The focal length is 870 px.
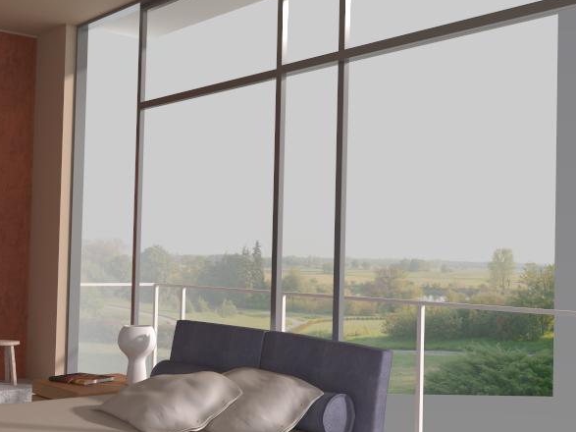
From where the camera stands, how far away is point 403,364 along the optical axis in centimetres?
2368

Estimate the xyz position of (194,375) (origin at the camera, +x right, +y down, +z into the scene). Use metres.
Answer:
(-0.42, 0.72, 3.96)

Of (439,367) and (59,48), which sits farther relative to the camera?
(439,367)

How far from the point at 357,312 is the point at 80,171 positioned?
1730 cm

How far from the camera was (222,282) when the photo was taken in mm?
23912

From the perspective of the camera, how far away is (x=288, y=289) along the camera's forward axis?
23854 millimetres

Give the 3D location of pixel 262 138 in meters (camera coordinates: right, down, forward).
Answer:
(-0.69, -2.12, 24.07)

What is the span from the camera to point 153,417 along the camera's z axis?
3.74 meters

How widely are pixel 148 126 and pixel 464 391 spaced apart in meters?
11.3

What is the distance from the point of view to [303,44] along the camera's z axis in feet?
79.3

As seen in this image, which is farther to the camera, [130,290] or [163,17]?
[130,290]

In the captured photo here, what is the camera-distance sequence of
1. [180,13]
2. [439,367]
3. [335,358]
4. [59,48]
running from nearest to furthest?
[335,358] < [180,13] < [59,48] < [439,367]

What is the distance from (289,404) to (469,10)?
72.3 ft

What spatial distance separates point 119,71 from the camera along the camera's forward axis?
24265 mm

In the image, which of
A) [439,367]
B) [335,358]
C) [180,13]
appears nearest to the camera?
[335,358]

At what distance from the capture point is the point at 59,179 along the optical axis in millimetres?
7080

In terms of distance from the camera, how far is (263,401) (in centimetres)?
371

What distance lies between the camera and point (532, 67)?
78.7ft

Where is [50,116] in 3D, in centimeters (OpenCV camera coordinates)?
(-194, -81, 727)

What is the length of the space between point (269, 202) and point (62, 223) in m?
17.0

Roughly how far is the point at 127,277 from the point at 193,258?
1.88m

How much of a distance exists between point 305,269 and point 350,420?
2020cm

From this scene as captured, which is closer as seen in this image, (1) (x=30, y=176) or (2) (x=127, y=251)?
(1) (x=30, y=176)
